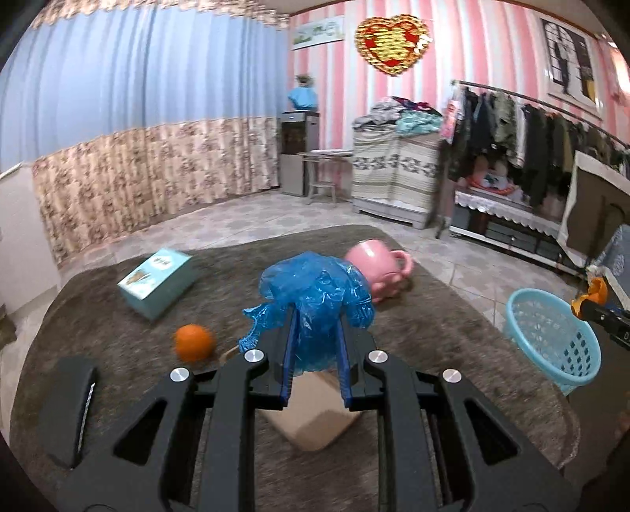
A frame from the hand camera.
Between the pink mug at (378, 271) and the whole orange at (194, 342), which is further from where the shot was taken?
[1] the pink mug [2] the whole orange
1
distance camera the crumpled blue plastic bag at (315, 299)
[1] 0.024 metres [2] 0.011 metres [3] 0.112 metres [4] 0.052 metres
3
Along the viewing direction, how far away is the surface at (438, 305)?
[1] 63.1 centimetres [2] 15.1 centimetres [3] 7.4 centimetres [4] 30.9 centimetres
4
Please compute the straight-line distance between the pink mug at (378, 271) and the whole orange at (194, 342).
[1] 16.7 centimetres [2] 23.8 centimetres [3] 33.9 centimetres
2
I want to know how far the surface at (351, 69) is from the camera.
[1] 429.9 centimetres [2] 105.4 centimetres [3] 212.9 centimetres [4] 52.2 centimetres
3
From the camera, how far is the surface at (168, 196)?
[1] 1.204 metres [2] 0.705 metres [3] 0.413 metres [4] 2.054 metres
4
